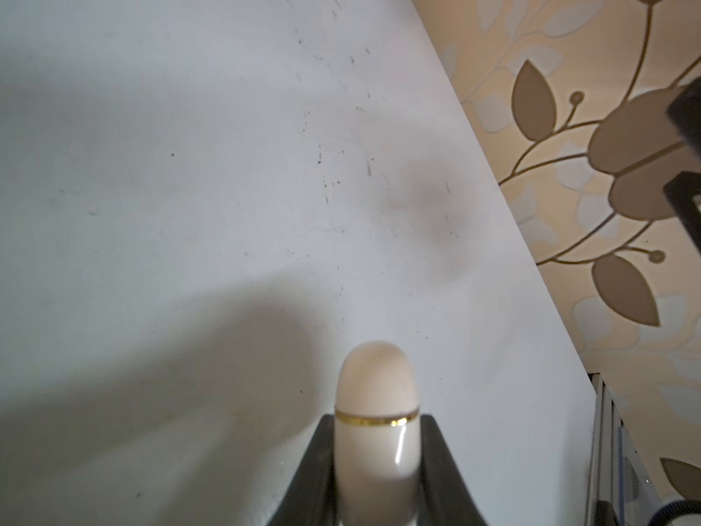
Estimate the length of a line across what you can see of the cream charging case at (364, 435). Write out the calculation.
Real size: about 2.0 cm
Edge pixels: (334, 435), (420, 435)
Size in pixels = 420 - 334 = 86 px
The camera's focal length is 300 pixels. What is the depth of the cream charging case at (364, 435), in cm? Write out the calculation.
Depth = focal length * real size / size in pixels = 300 * 2.0 / 86 = 7.0 cm
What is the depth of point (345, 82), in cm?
23.8
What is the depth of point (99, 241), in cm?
9.6
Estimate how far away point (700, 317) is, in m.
0.384
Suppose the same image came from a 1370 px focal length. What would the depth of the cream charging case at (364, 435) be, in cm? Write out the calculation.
Depth = focal length * real size / size in pixels = 1370 * 2.0 / 86 = 31.9 cm
